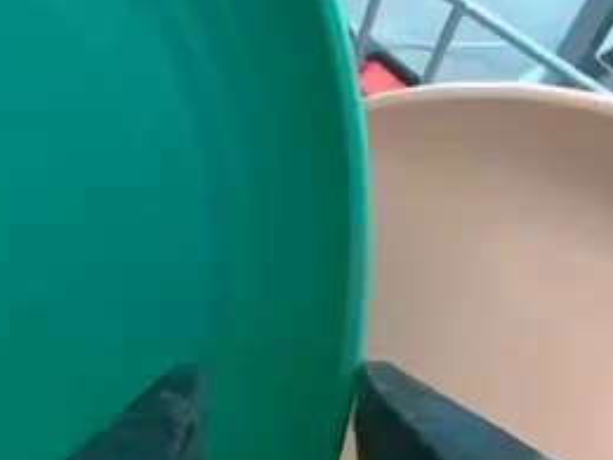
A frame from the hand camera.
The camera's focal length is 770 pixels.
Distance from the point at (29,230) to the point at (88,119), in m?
About 0.026 m
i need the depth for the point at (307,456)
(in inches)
About 4.5 in
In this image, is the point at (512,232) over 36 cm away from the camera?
No
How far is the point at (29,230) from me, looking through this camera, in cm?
About 15.4 cm
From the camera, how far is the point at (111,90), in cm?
About 14.9 cm
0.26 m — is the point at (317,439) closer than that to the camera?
Yes
